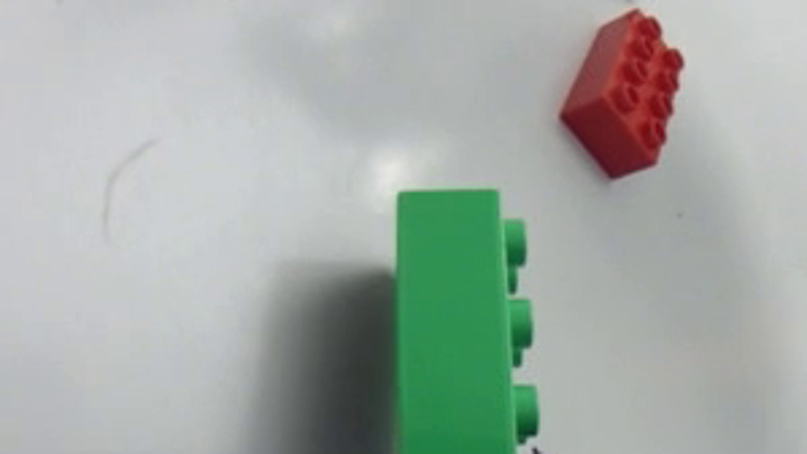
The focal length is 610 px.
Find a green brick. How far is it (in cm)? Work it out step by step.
Location: (462, 325)
Endpoints: (399, 372), (512, 369)
Span in pixels = √((512 - 399)² + (372 - 369)²) = 113 px
Real span ≈ 2.0 cm
Distance from the camera = focal length × real span / span in pixels = 610 × 2.0 / 113 = 10.8 cm
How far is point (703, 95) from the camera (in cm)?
28.0
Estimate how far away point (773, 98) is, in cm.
36.6
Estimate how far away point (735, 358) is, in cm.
25.5
